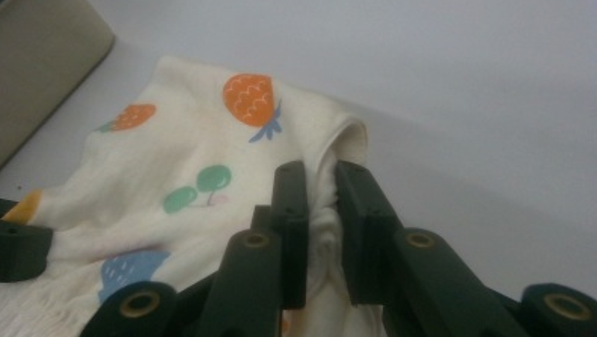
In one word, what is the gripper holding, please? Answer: Cloth
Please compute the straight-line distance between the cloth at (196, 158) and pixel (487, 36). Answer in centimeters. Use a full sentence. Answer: Going straight from the cloth at (196, 158) to pixel (487, 36) covers 16.2 centimetres.
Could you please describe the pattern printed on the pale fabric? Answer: It has a colourful fruit print in orange, green and blue.
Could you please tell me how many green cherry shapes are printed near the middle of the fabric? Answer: Two cherry shapes
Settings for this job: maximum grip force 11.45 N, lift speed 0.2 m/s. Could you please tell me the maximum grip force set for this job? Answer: The maximum grip force is set to 11.45 N.
